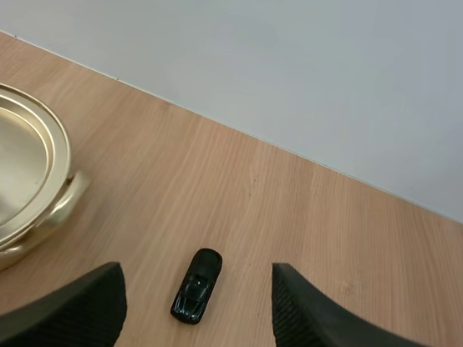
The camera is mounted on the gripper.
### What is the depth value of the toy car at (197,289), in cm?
28 cm

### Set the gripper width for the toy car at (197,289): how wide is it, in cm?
3 cm

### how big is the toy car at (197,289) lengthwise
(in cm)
7 cm

